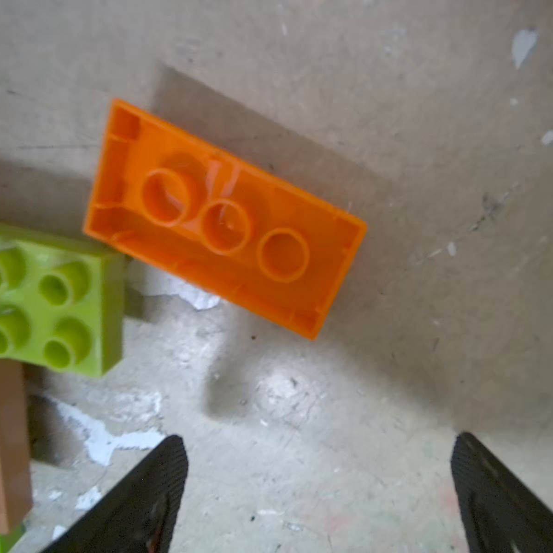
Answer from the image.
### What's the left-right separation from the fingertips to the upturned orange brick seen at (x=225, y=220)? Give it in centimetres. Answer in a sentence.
The left/right displacement of the upturned orange brick seen at (x=225, y=220) relative to the tool tip is 2.5 cm to the left.

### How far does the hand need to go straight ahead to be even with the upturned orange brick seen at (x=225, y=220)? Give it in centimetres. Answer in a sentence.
Measured along the approach axis, the fingertips are short of the upturned orange brick seen at (x=225, y=220) by 1.6 cm.

